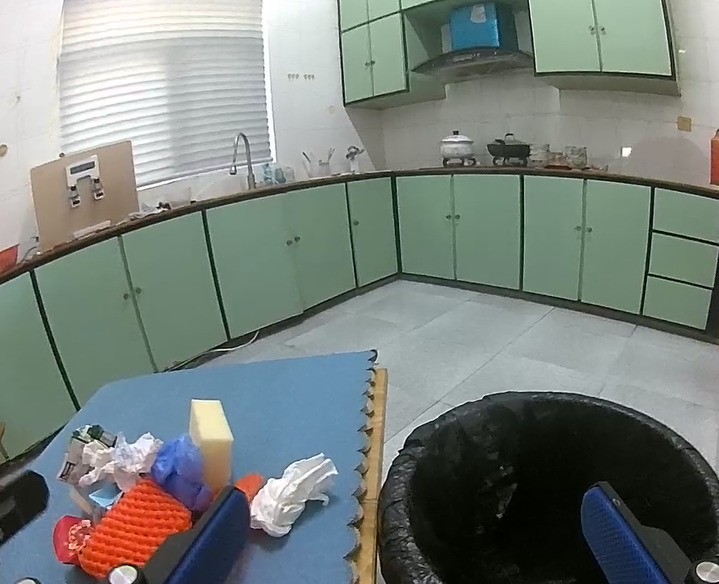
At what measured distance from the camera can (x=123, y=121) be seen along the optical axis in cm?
194.6

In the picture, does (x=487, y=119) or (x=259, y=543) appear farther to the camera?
(x=487, y=119)

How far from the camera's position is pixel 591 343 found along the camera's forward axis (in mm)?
1664

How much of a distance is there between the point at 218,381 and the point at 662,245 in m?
1.988

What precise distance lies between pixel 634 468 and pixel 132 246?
75.12 inches

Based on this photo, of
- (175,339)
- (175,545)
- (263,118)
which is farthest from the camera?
(263,118)

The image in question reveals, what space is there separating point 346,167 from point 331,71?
0.812 m

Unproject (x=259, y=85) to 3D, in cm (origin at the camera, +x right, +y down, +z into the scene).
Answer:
(-71.4, -143.3, 252.4)

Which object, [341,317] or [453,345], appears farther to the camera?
[341,317]

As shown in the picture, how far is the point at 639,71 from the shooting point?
4.988ft

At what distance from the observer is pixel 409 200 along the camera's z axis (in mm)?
2711

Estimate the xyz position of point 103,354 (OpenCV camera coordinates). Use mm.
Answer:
(-1171, 219, 1596)

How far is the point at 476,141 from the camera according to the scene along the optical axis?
278.3 cm

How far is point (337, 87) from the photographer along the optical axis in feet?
9.731

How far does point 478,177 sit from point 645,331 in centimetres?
127.4

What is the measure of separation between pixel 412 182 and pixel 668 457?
250.3 centimetres

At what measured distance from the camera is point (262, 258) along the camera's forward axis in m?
2.143

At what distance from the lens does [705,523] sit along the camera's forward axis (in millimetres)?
227

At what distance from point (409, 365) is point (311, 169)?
1795mm

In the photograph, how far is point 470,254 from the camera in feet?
8.145

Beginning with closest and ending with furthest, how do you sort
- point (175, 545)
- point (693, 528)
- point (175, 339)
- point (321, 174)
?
point (175, 545) → point (693, 528) → point (175, 339) → point (321, 174)

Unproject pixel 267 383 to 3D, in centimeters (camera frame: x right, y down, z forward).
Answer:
(-14.3, 13.5, 61.0)

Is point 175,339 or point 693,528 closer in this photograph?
point 693,528
